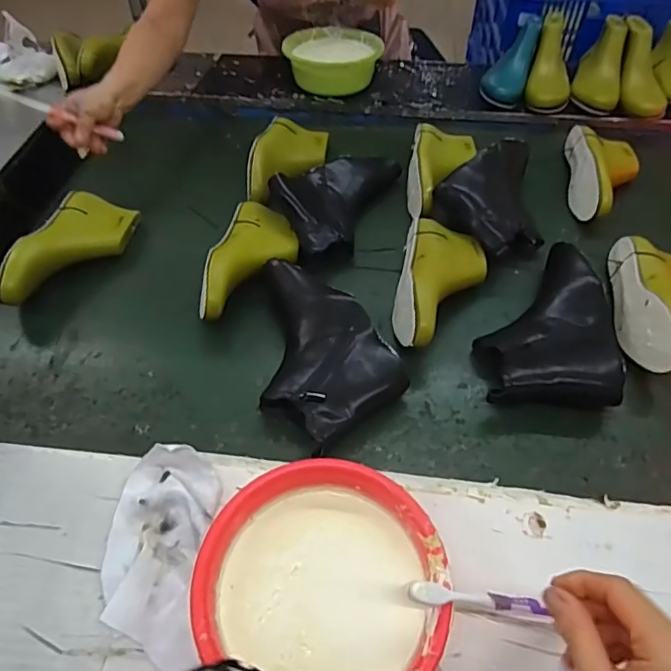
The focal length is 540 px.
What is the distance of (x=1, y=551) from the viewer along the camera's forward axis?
0.49 metres

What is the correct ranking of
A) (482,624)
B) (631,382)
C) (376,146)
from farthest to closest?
(376,146), (631,382), (482,624)

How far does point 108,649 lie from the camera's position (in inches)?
17.51

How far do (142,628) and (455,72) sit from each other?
112.7 centimetres

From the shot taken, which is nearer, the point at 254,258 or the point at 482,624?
the point at 482,624

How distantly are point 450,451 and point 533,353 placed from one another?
0.15 metres

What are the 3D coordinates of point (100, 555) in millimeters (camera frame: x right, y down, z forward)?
(-212, 198, 481)

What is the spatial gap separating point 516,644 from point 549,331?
1.131ft

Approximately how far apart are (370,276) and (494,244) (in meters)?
0.17

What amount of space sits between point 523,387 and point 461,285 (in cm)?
16.5

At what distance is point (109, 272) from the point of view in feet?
2.60

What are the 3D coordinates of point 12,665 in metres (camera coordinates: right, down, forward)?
(-0.266, 0.272, 0.441)

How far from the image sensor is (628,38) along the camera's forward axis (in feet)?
3.27

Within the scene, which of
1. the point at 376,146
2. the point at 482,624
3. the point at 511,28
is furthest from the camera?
the point at 511,28

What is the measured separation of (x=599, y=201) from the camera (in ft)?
2.60

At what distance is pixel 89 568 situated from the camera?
47.5 centimetres

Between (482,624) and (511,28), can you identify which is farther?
(511,28)

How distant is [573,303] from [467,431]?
0.22 meters

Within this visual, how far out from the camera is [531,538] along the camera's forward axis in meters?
0.49

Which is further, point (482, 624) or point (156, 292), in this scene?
point (156, 292)

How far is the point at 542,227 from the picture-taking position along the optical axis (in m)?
0.85

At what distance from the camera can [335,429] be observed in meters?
0.57

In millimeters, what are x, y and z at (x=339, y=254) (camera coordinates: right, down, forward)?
(6, -123, 810)
